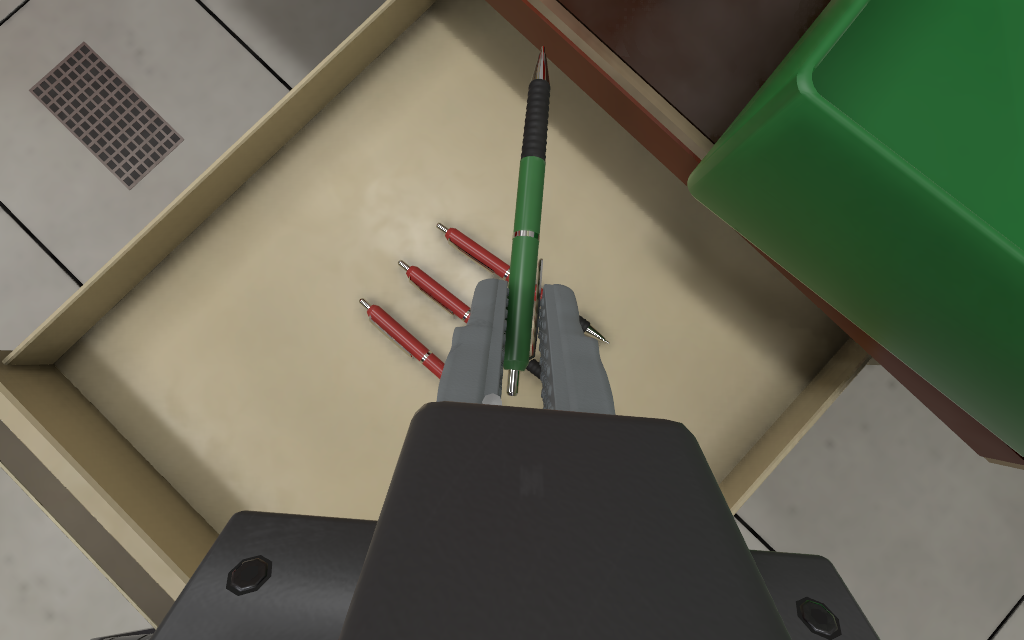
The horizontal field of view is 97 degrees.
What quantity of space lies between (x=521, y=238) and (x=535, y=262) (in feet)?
0.03

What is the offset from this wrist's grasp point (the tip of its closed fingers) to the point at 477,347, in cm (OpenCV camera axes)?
(-1.3, 1.4, -4.8)

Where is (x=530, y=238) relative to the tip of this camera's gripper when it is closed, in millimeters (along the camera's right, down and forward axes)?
(2, -23, 0)

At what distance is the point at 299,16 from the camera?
1.01 metres

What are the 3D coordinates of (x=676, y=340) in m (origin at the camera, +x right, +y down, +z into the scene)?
(0.113, 0.014, 0.315)

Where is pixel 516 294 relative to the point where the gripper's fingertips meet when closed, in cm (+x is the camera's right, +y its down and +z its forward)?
(-0.3, -0.3, -0.4)

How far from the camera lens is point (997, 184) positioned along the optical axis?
0.23 metres

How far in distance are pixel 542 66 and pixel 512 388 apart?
12.8 centimetres

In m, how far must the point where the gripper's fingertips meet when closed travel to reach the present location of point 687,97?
0.15

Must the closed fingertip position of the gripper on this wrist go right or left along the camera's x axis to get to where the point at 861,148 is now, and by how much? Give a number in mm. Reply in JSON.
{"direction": "right", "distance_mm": 104}

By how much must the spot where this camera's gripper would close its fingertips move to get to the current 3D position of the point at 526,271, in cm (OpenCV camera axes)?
(0.1, -1.1, -0.3)

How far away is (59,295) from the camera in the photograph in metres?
0.95

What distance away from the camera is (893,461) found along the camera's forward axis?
0.95 meters

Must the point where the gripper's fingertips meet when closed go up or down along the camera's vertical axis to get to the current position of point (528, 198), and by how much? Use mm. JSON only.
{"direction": "up", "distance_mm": 39}

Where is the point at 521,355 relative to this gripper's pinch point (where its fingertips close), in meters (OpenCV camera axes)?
(-0.001, 0.019, -0.008)

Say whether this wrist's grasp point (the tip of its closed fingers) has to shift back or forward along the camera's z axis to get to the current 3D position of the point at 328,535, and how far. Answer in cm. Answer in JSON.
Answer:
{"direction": "back", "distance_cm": 11.0}

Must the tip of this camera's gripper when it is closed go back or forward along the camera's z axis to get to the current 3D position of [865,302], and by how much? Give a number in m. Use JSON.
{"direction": "forward", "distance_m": 0.035}

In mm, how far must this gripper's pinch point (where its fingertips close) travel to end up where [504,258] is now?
153

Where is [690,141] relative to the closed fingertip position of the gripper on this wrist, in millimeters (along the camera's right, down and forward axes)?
(87, -85, 66)
